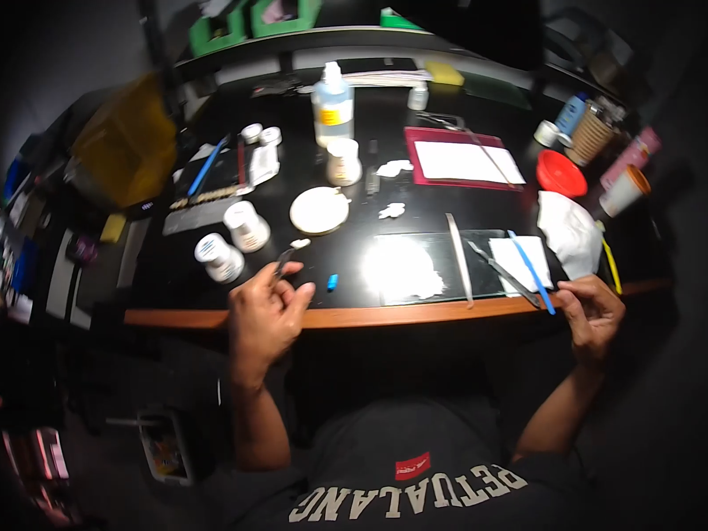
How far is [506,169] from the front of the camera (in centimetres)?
41.7

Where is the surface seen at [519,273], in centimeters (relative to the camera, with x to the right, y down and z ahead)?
(23.8, 1.0, 34.0)

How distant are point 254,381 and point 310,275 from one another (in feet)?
0.510

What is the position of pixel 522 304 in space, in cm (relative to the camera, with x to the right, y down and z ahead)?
(23.4, 5.3, 32.5)

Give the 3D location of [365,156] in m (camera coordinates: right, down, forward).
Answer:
(0.017, -0.187, 0.439)

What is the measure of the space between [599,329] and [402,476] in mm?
293

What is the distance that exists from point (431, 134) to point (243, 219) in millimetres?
364

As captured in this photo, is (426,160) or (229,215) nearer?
(229,215)

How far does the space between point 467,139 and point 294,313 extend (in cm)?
43.5

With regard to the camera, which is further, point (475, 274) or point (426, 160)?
point (426, 160)

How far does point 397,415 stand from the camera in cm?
37.6

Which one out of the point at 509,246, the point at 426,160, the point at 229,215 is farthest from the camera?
the point at 426,160

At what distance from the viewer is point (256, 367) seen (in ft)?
0.850

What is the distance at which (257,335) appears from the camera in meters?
0.261

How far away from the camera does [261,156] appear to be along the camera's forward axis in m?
0.435

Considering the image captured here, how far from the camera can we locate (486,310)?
1.064 feet

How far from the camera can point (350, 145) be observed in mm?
368

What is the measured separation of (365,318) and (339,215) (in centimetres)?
15.1

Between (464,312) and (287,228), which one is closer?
(464,312)

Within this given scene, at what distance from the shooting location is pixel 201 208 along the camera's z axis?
39.9cm

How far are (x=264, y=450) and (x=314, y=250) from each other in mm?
287

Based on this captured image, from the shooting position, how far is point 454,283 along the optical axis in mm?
338

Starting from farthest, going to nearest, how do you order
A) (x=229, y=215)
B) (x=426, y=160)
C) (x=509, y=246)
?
(x=426, y=160) → (x=509, y=246) → (x=229, y=215)
